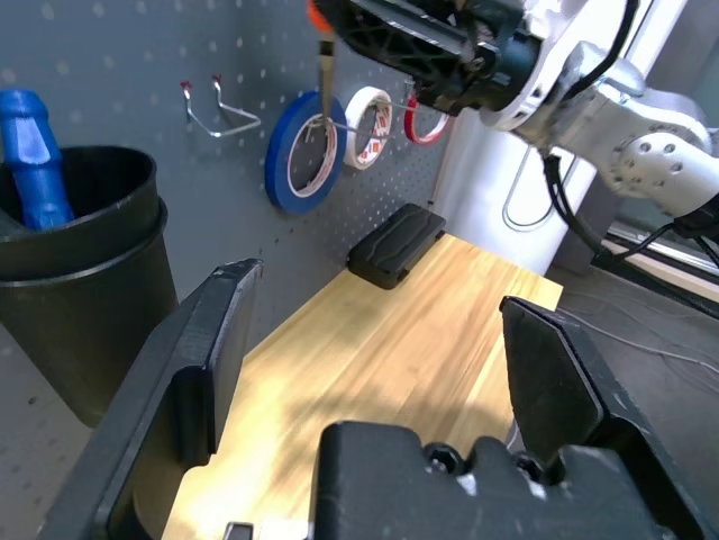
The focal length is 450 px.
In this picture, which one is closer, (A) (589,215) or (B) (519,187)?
(B) (519,187)

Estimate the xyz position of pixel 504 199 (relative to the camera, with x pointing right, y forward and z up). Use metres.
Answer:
(0.333, 0.986, 0.159)

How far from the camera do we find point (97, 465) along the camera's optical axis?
0.203 ft

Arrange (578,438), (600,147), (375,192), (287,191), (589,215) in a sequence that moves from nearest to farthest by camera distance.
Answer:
1. (578,438)
2. (600,147)
3. (287,191)
4. (375,192)
5. (589,215)

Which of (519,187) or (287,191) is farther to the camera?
(519,187)

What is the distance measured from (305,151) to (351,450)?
0.39 metres

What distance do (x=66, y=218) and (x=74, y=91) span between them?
0.08m

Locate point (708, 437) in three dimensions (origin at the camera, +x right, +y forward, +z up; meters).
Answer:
(1.063, 1.321, -0.498)

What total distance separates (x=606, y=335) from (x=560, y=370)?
176.5 cm

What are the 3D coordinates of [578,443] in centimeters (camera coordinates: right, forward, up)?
(4.3, 8.6, -3.4)

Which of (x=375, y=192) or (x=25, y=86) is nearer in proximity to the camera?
(x=25, y=86)

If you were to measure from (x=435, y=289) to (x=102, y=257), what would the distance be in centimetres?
53.9

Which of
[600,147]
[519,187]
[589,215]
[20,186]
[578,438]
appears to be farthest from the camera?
[589,215]

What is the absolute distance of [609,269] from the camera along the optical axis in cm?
193.7

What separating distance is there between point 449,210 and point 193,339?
104.8 cm

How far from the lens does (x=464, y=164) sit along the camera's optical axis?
39.45 inches

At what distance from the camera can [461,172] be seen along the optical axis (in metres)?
1.02

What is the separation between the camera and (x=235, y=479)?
409mm

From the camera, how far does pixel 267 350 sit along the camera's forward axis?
530mm

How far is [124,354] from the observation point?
192 mm

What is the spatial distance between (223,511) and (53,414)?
0.17m

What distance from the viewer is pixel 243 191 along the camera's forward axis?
377 millimetres

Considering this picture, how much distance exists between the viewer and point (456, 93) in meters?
0.26
